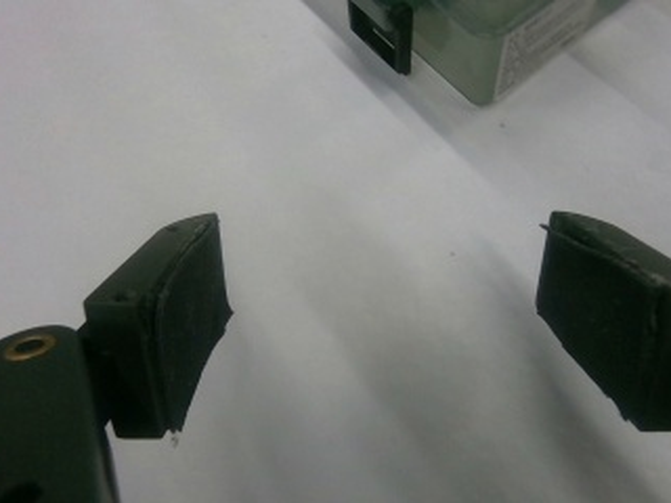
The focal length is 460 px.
Prompt: What's the camera depth reading for the point at (667, 325)?
a: 3.1 centimeters
b: 6.5 centimeters
c: 1.5 centimeters
d: 0.7 centimeters
Response: b

Prompt: Length of the straight line joining the black latch at pixel (380, 34) and the point at (263, 273)?
a: 5.7 centimeters
b: 8.1 centimeters
Response: b

Prompt: Tell me the distance from the viewpoint to the black latch at pixel (380, 34).
a: 59.0 centimeters
b: 6.7 centimeters
c: 28.6 centimeters
d: 13.9 centimeters
Response: d

Prompt: Is the point at (403, 439) nearer the camera than the point at (254, 200) is?
a: No
b: Yes
Response: b

Prompt: Compute the depth difference, the point at (122, 107) minus the point at (368, 189).
a: 2.1 centimeters
b: 1.4 centimeters
c: 3.2 centimeters
d: 5.0 centimeters
Response: c

Prompt: So is the point at (263, 273) further from the camera than 20 centimeters, would you say?
a: Yes
b: No
Response: b

